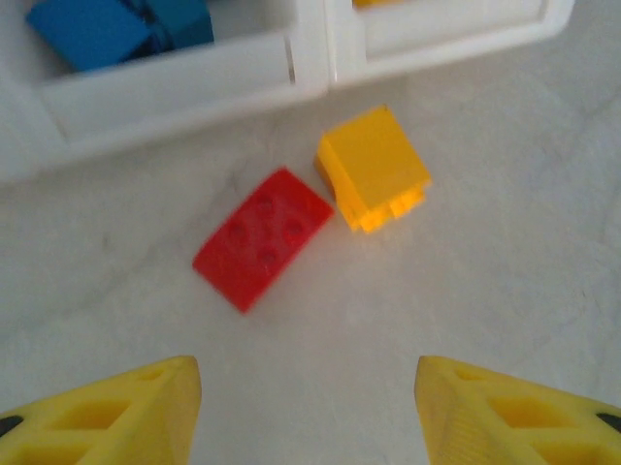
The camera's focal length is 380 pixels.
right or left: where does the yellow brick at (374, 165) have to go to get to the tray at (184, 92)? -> Left
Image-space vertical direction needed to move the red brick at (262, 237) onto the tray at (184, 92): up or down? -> Up
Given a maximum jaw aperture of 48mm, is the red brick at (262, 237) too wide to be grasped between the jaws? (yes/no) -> No
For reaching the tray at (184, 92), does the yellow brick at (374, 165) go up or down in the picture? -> Up
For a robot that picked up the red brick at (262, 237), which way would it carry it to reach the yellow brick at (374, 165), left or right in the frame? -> Right
